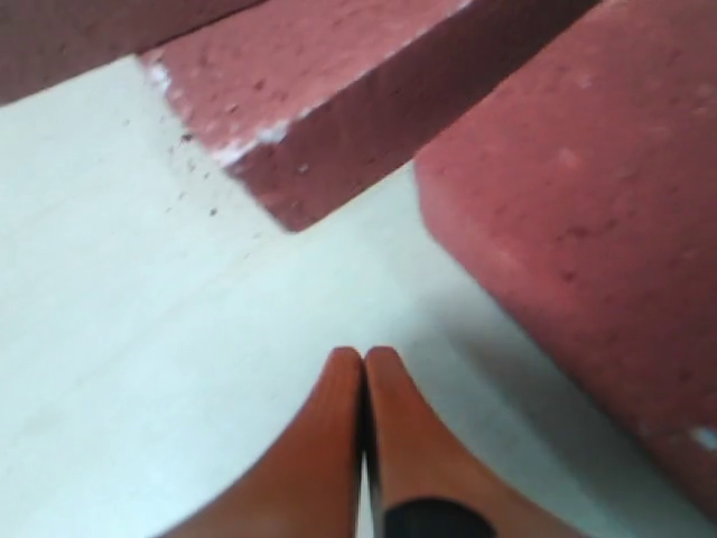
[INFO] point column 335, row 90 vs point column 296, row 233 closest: point column 335, row 90
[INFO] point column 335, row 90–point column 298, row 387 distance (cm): 7.6
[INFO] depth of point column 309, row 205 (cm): 15.0
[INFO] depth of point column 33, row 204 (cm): 17.5
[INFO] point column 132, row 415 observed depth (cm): 14.8
